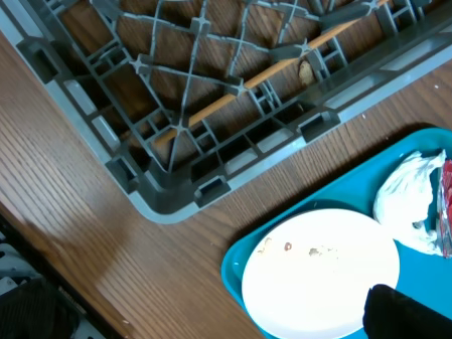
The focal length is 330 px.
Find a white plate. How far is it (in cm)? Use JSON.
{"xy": [324, 256], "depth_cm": 38.9}
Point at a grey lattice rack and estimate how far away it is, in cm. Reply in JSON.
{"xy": [170, 187], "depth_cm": 30.2}
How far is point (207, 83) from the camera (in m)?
0.317
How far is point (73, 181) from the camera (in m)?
0.349
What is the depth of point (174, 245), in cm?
38.2
